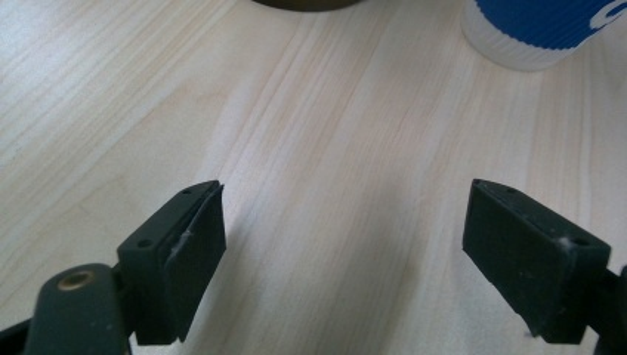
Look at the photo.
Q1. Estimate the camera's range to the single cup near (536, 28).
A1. 0.136 metres.

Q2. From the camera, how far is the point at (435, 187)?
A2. About 0.130 metres.

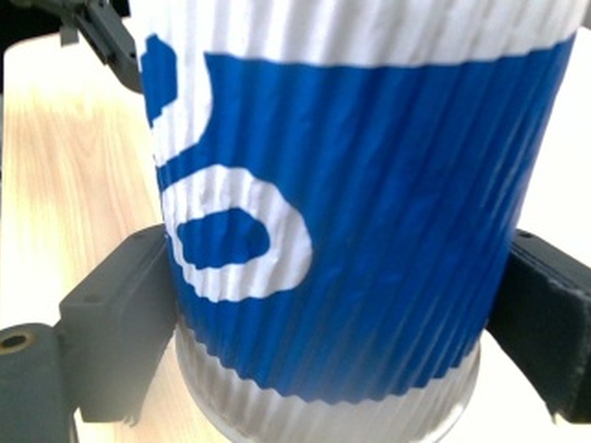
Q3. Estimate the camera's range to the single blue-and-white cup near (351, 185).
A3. 0.049 metres.

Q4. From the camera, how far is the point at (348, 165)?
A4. About 0.048 metres.

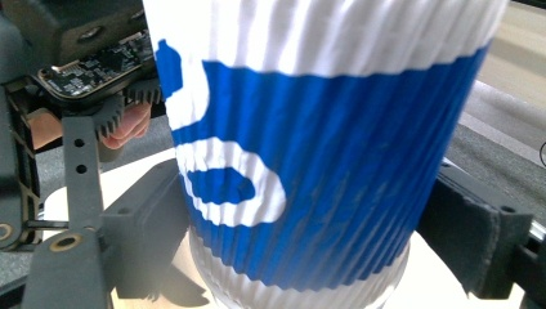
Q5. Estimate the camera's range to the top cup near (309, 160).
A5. 0.050 metres.

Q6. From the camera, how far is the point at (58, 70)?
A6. About 0.103 metres.

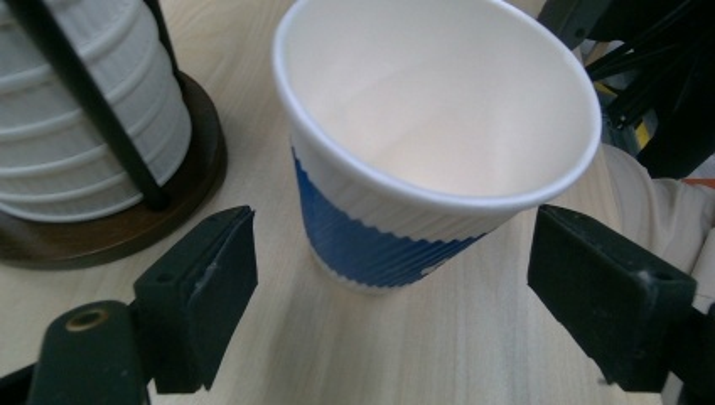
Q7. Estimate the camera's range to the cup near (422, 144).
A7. 0.126 metres.

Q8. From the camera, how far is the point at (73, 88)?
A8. About 0.088 metres.

